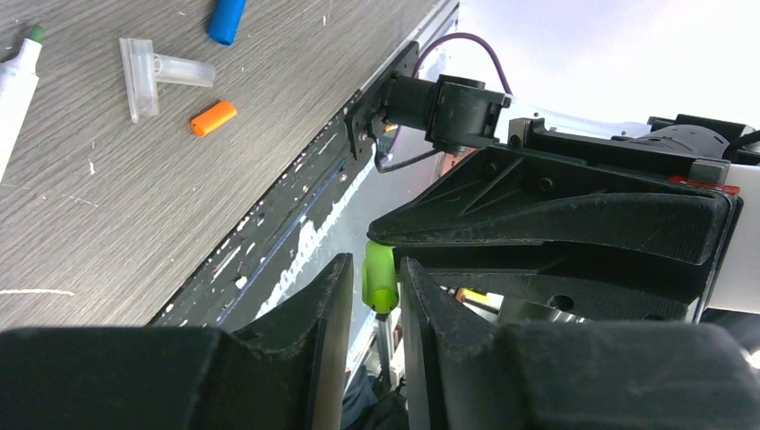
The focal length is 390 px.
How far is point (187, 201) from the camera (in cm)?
26.9
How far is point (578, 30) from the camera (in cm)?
62.4
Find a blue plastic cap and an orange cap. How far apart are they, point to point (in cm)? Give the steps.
Blue plastic cap: at (217, 27), depth ≈ 23.7 cm
Orange cap: at (220, 114), depth ≈ 26.2 cm
Difference in the image plane ≈ 4.8 cm
Depth difference = 26.2 − 23.7 = 2.5 cm
Straight-line distance = √(difference in the image plane² + depth difference²) = √(4.8² + 2.5²) = 5.4 cm
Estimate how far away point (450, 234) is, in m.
0.15
